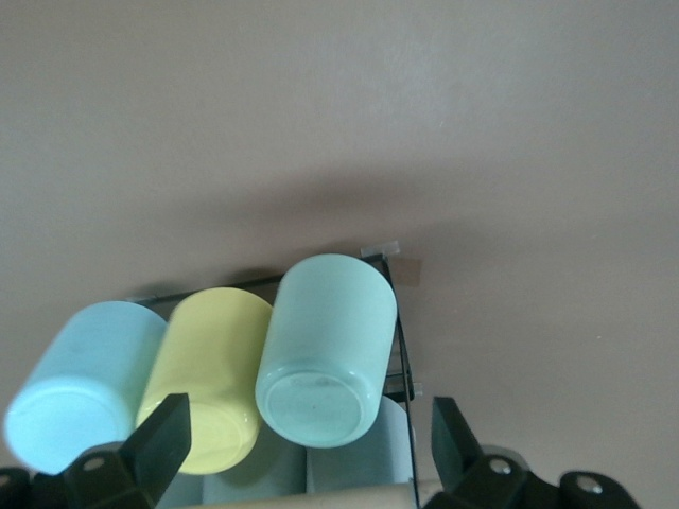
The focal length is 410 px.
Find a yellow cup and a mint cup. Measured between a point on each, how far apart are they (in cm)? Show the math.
Yellow cup: pixel (206, 385), depth ≈ 19.3 cm
Mint cup: pixel (325, 349), depth ≈ 18.7 cm
Offset across the image ≈ 5.9 cm
Depth offset = 19.3 - 18.7 = 0.6 cm
Straight-line distance = √(offset across the image² + depth offset²) = √(5.9² + 0.6²) = 5.9 cm
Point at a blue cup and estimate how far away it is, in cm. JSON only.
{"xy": [76, 391], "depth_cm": 20.3}
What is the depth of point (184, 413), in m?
0.144
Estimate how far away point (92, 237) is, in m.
0.343
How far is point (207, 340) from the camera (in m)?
0.215
